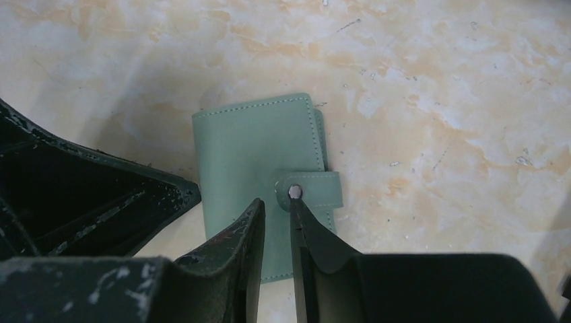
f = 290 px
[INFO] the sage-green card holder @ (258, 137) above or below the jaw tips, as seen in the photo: above
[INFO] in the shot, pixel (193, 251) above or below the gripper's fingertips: below
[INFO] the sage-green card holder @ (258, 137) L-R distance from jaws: 1.2 centimeters left
